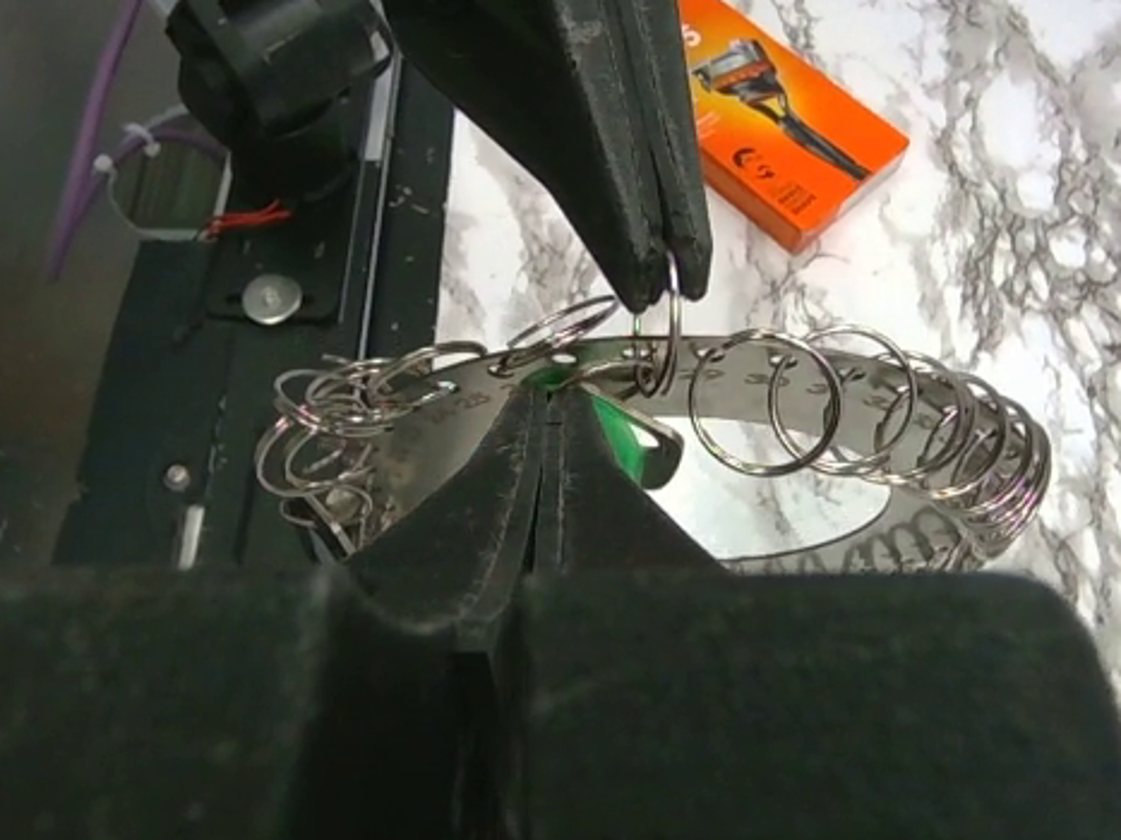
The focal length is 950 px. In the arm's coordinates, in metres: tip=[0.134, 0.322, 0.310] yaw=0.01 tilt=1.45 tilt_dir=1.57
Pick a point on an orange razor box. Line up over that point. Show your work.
Orange razor box: at (793, 147)
Going straight down, the gripper lands at: (521, 717)
Gap right in the picture ≈ 0.146 m
Gap up in the picture ≈ 0.299 m
Picture right, in the arm's axes = (cos(yaw), sin(yaw)) = (cos(0.01), sin(0.01)) = (1.000, 0.010)
Picture up, in the arm's axes = (-sin(yaw), cos(yaw)) = (-0.010, 1.000)
Move = gap right × picture right + gap up × picture up = 0.146 × (1.000, 0.010) + 0.299 × (-0.010, 1.000) = (0.143, 0.300) m
Goal = tip + move = (0.134, 0.322) + (0.143, 0.300) = (0.277, 0.622) m
Length of the move = √(0.143² + 0.300²) = 0.332 m
Lined up before moving (within 0.02 m)? 0.332 ≥ 0.02, so no
